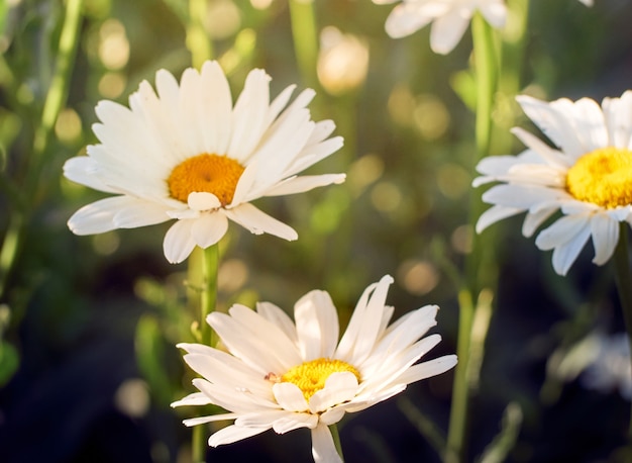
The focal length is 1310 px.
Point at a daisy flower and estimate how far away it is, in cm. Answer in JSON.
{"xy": [199, 159], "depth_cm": 33.9}
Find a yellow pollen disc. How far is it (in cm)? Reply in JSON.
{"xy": [205, 177], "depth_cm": 33.3}
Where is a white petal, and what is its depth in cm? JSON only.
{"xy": [115, 215], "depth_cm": 30.8}
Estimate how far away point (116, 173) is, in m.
0.321
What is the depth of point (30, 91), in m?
0.407
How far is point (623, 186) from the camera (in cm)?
32.2
